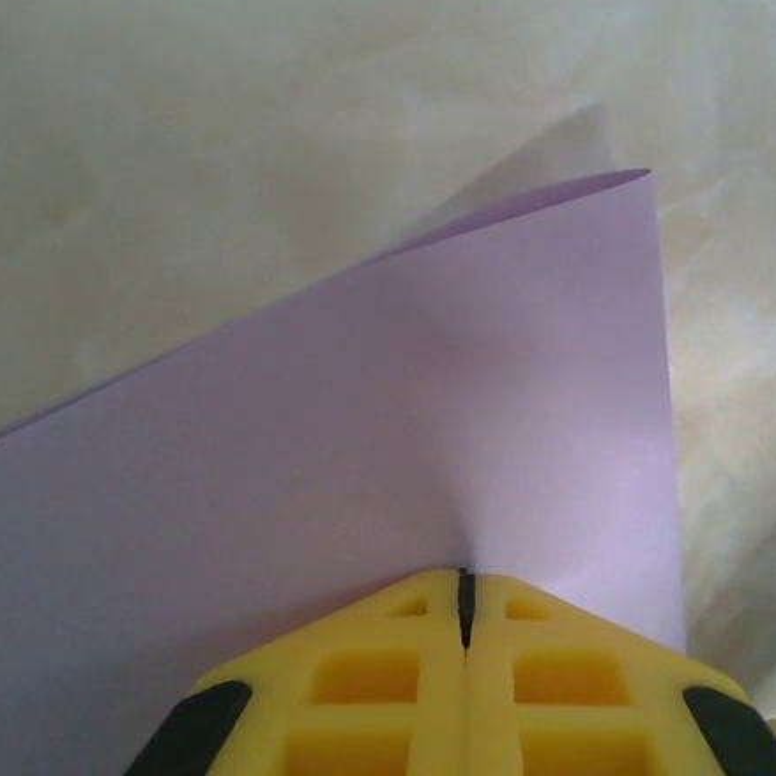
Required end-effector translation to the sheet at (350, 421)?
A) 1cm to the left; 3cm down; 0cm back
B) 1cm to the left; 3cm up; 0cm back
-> B)
